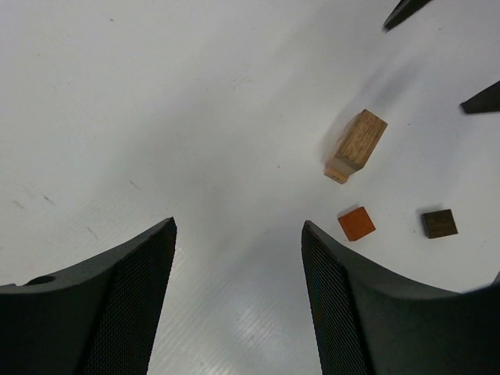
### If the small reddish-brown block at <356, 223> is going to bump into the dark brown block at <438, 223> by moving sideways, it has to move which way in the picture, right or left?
right

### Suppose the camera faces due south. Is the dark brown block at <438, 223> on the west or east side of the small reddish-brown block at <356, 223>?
west

